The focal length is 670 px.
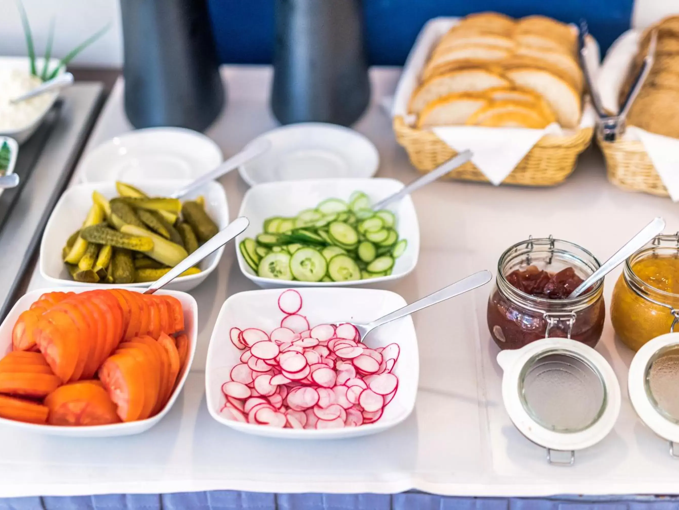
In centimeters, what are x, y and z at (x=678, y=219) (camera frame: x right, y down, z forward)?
(61, -6, 119)

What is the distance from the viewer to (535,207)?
1.25 meters

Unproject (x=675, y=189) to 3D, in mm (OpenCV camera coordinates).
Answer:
(578, -112, 1142)

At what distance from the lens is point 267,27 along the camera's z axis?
1634mm

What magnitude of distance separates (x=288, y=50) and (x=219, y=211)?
374 millimetres

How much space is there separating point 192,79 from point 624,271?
0.93 meters

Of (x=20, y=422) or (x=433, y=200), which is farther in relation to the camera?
(x=433, y=200)

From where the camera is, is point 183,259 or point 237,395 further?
point 183,259

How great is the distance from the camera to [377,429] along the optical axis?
2.63ft

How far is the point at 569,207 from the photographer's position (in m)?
1.24

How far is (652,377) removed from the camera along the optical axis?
82 cm

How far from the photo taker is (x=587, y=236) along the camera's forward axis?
1.18 metres

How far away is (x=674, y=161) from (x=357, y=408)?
0.71m

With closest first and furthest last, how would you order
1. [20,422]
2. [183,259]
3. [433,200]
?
1. [20,422]
2. [183,259]
3. [433,200]

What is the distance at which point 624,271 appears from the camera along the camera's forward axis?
0.90 metres

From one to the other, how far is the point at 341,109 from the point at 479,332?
625mm

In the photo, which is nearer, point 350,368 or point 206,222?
point 350,368

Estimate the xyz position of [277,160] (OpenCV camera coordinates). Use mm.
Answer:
(-127, -194, 1389)

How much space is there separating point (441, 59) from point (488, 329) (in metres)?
0.63

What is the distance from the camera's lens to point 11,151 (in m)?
1.30

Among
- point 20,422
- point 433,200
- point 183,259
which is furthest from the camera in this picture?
point 433,200

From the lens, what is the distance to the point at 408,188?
3.81 ft

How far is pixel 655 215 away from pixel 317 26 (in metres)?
0.72
